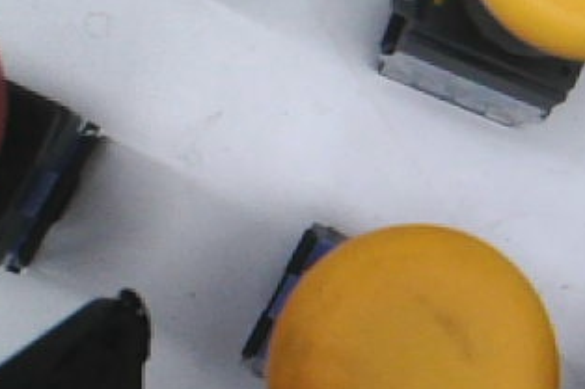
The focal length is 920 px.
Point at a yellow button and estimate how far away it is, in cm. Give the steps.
Pixel: (412, 367)
Opposite edges: (267, 377), (557, 377)
Apparent size = 557 - 267 = 290 px
True size: about 3.9 cm
Depth = focal length * true size / apparent size = 920 * 3.9 / 290 = 12.4 cm
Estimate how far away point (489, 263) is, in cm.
12.3
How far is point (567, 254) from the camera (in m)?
0.204
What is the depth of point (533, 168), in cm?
20.5
